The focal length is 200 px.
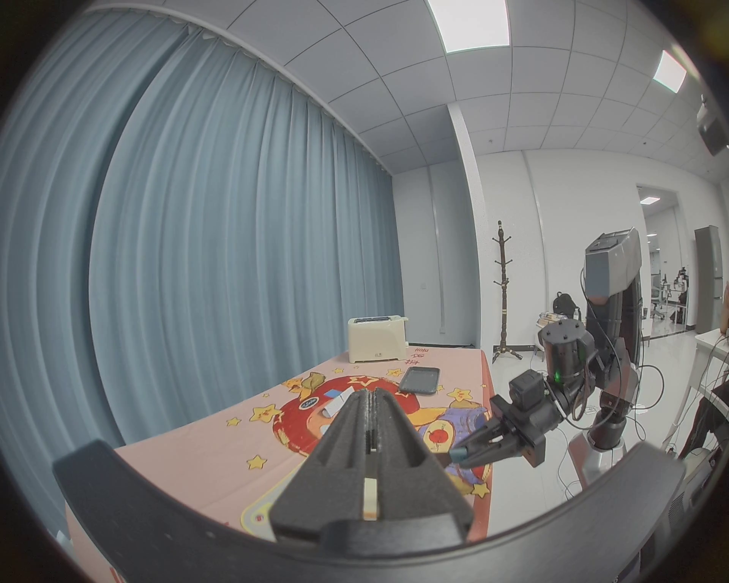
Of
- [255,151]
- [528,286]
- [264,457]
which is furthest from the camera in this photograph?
[528,286]

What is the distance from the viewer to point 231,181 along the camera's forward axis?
878 mm

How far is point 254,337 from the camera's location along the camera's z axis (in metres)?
1.011

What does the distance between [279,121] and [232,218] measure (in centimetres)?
91.9

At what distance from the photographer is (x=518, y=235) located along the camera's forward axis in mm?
2194

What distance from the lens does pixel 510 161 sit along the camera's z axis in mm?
2148

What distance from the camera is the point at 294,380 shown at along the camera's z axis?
1.995 feet

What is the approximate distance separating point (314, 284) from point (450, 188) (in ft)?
8.467

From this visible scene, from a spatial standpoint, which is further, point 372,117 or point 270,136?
point 372,117

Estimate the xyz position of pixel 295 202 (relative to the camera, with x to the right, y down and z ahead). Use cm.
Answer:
(-49.6, -64.3, 131.1)

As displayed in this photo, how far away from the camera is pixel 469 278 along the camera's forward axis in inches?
103.04

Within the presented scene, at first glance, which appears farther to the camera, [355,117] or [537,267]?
[537,267]

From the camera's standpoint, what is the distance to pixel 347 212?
1.883m

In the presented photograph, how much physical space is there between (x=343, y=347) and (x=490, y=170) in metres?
3.104

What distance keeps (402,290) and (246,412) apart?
286.5 cm

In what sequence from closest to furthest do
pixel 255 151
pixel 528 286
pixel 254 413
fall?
1. pixel 254 413
2. pixel 255 151
3. pixel 528 286

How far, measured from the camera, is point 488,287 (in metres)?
1.556

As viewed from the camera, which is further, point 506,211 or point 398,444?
point 506,211

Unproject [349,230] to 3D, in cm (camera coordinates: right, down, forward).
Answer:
(-14.5, -59.8, 190.1)

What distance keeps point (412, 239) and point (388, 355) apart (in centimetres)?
258.1

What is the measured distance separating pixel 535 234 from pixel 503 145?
1362 millimetres

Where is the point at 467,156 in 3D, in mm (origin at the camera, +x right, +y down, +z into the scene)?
(974, -1266, 1508)

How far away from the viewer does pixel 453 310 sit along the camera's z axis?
275.3 centimetres
